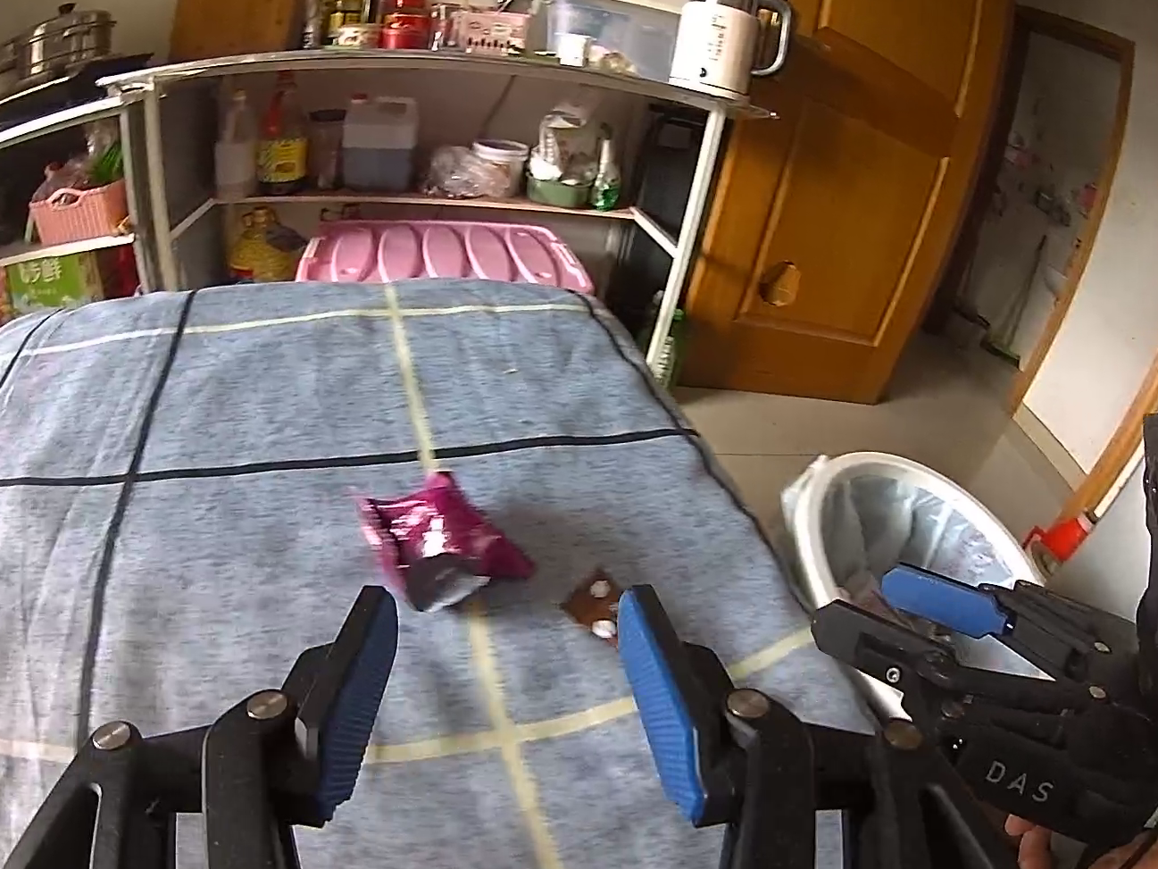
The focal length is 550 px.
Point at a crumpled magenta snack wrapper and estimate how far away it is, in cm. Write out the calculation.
Pixel: (440, 546)
Edge pixels: (420, 488), (469, 596)
Apparent size = √((469 − 420)² + (596 − 488)²) = 119 px
Physical size ≈ 4.7 cm
Distance from the camera = focal length × physical size ÷ apparent size = 550 × 4.7 ÷ 119 = 21.7 cm
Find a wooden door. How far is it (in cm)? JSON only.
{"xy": [858, 126], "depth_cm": 90.3}
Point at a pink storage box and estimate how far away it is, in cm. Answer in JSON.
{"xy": [447, 255], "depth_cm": 100.1}
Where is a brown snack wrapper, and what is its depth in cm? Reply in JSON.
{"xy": [595, 605], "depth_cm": 22.7}
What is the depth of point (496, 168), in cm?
106.7
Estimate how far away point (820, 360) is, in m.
1.343
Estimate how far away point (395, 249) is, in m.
1.000
